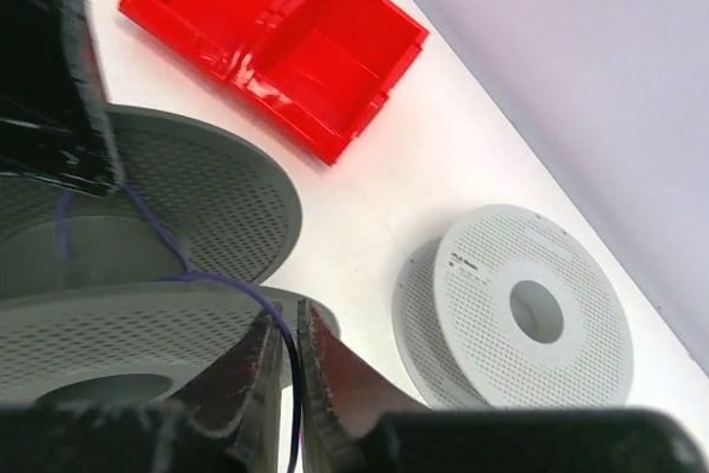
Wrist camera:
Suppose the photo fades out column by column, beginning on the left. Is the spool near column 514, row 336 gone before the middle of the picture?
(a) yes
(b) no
b

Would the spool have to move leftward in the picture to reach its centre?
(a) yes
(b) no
a

